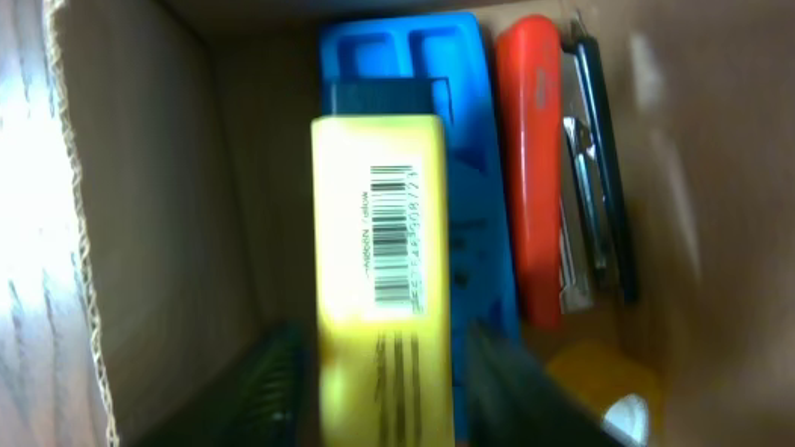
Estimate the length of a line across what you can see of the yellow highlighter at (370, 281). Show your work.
Real size: about 2.2 cm
Edges: (318, 283), (448, 279)
Size in pixels = sqrt((448 - 318)^2 + (283 - 279)^2) = 130 px
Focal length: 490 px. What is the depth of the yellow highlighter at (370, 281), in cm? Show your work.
Distance from the camera = focal length * real size / size in pixels = 490 * 2.2 / 130 = 8.3 cm
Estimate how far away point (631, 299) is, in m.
0.168
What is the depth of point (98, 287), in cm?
6.8
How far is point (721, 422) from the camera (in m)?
0.143
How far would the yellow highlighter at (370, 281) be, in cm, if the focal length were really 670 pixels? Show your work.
Distance from the camera = focal length * real size / size in pixels = 670 * 2.2 / 130 = 11.3 cm
